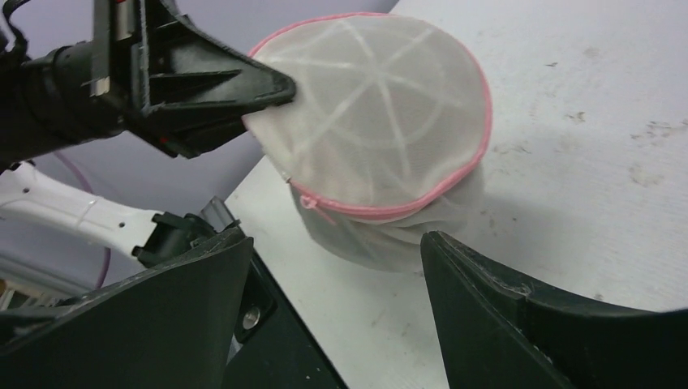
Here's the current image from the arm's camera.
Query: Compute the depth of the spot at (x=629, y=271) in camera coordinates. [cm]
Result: I'd estimate 25.4cm.
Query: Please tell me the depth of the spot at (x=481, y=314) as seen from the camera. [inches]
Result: Roughly 3.5in from the viewpoint.
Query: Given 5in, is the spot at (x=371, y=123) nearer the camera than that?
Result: No.
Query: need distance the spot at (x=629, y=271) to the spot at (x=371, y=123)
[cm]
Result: It's about 22.3cm.
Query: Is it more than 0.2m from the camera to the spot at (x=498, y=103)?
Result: Yes.
